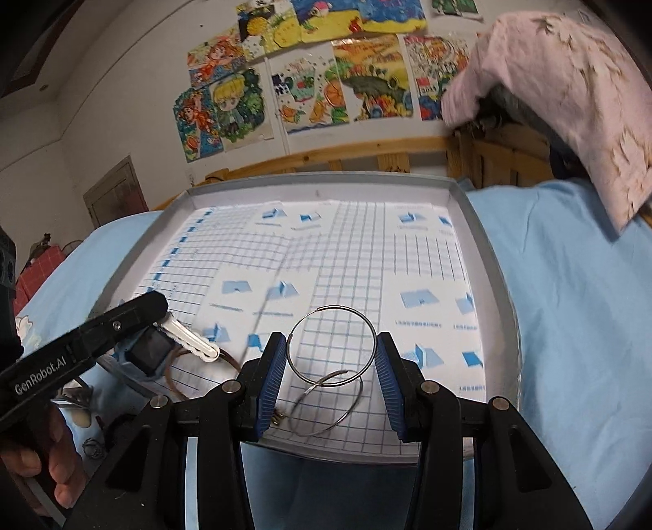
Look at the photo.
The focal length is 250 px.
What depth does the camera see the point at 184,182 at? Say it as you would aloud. one hundred twelve centimetres
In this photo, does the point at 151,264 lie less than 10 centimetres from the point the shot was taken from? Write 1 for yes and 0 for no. 0
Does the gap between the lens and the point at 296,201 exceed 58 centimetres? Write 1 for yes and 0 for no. 0
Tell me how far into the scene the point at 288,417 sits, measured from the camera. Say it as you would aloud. thirteen centimetres
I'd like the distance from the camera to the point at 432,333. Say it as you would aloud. fifteen centimetres
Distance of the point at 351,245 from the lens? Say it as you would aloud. twenty-two centimetres
